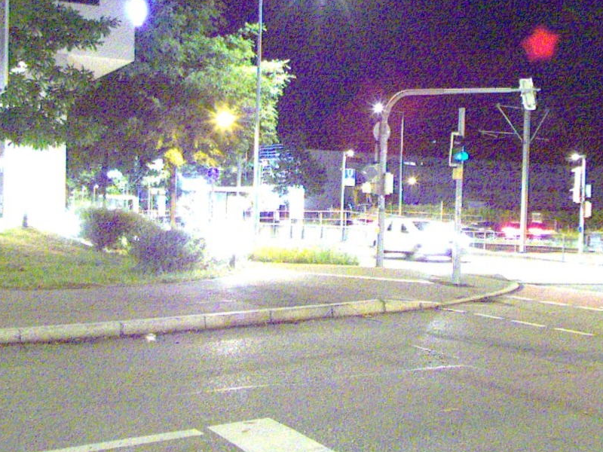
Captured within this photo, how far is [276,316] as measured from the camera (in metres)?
9.40

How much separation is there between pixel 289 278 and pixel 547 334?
413 cm

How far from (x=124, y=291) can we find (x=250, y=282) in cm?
209

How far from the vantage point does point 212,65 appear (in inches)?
1219

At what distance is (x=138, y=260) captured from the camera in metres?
12.0

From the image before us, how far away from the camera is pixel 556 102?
40.1m

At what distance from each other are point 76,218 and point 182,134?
14405mm

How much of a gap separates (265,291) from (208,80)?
20.0 meters

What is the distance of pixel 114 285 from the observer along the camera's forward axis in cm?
983

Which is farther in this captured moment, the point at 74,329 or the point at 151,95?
the point at 151,95

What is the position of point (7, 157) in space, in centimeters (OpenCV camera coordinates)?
(-825, -186, 1998)

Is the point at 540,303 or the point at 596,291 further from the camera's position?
the point at 596,291

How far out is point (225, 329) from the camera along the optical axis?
8167mm

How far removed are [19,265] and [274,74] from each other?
82.4 feet

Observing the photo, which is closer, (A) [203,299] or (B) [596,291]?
(A) [203,299]

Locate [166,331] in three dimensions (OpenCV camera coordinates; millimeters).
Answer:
(-1495, 1107, 8066)

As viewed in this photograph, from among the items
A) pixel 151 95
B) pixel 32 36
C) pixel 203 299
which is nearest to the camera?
pixel 203 299

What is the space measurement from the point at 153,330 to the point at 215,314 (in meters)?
1.07

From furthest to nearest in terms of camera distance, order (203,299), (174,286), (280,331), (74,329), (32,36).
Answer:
(32,36)
(174,286)
(203,299)
(280,331)
(74,329)

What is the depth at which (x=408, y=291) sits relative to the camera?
501 inches

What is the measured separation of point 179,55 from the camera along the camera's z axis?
114 feet

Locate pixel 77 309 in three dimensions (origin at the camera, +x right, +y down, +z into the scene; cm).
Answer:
(-254, 91, 817)

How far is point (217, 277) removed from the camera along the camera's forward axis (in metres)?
11.3
